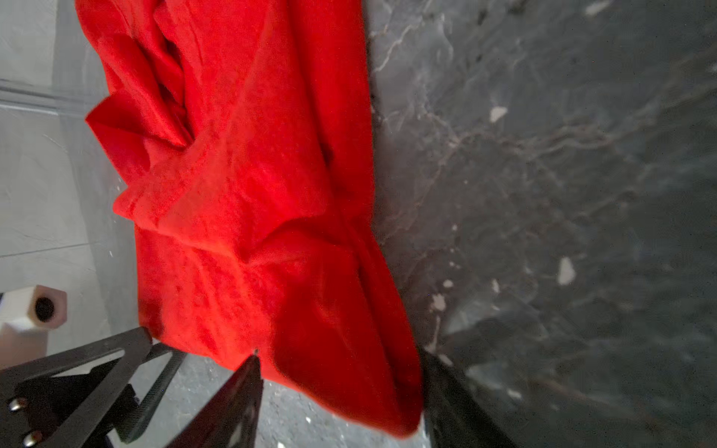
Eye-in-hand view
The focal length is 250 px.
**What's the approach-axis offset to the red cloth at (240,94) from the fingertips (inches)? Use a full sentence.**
The axial distance from the jaws to the red cloth is 2.0 inches.

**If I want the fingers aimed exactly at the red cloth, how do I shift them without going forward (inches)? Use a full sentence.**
The gripper is lined up with the red cloth once it moves 1.6 inches to the left and 3.4 inches up.

